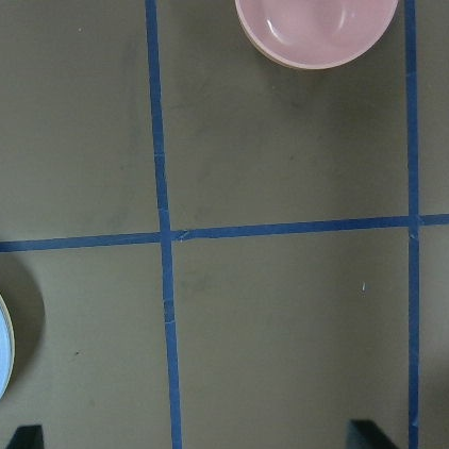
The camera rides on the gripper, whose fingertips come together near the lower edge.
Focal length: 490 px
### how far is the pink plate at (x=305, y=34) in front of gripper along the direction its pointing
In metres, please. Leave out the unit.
0.321

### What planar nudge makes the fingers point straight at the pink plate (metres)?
0.125 right and 0.227 up

